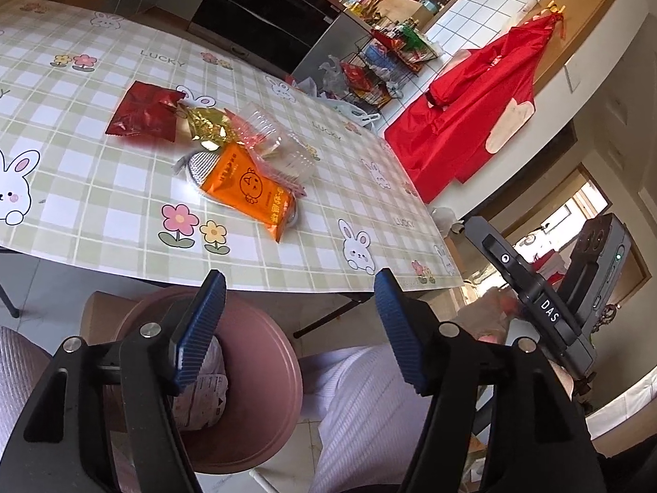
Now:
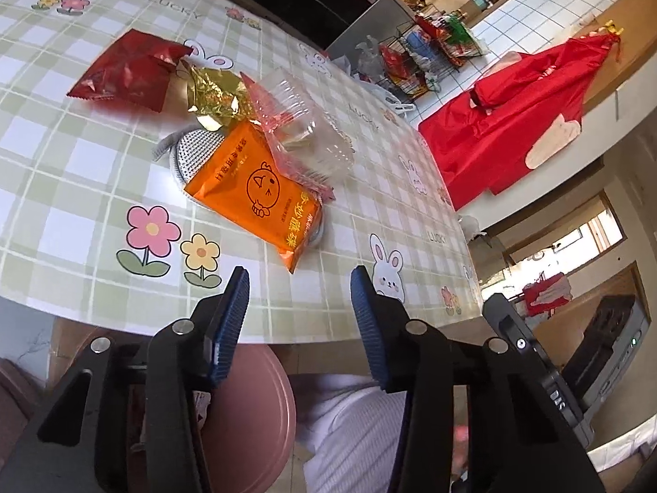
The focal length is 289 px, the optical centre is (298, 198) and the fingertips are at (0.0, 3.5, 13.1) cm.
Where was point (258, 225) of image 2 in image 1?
[251, 208]
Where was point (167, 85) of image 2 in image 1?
[175, 123]
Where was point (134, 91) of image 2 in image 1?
[154, 128]
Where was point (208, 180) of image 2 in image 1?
[214, 181]
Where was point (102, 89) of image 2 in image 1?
[131, 128]
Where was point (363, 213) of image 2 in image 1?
[330, 204]
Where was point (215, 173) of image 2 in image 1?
[219, 177]
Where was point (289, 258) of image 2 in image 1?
[274, 231]
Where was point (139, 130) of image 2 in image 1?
[159, 155]
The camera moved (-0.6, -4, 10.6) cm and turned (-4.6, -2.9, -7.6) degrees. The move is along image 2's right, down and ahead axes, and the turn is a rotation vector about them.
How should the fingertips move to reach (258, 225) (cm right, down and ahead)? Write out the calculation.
Same point in image 1: (251, 208)
Lens distortion: small
With the camera's turn undone = (251, 208) rotated by (4.6, 2.9, 7.6) degrees = (266, 180)
Disparity in y = 180 − 225 = -45 px
Pixels from centre = 180 − 198 = -18 px
Depth = (focal length × move down − pixels from centre × move ahead) / disparity = (289 × (-4) − (-18) × 10.6) / (-45) = (-1156 − (-190.8)) / (-45) = -965.2 / (-45) = 21.4 cm
Right of the camera = (x − centre x) × depth / focal length = (258 − 298) × 21.4 / 289 = -3.0 cm
Down from the camera = (y − centre y) × depth / focal length = (225 − 198) × 21.4 / 289 = 2.0 cm
Offset = (right, down, depth) − fingertips = (-3.0, 2.0, 21.4) − (0.0, 3.5, 13.1) = (-3.0, -1.5, 8.3) cm
Between the fingers? no
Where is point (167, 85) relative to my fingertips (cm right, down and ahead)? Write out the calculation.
Same point in image 1: (175, 123)
Lens distortion: too large to triangulate
Estimated depth ≈ 21.8 cm
Right of the camera ≈ -11.3 cm
Down from the camera ≈ -9.7 cm
Offset = (right, down, depth) − fingertips = (-11.3, -9.7, 21.8) − (0.0, 3.5, 13.1) = (-11.3, -13.2, 8.7) cm
Between the fingers? no
